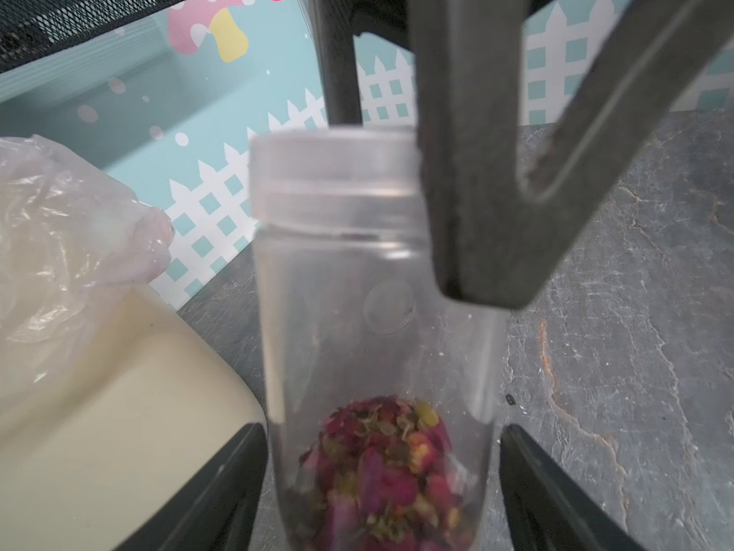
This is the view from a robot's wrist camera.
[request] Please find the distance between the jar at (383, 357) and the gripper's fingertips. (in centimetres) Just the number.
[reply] 4.6
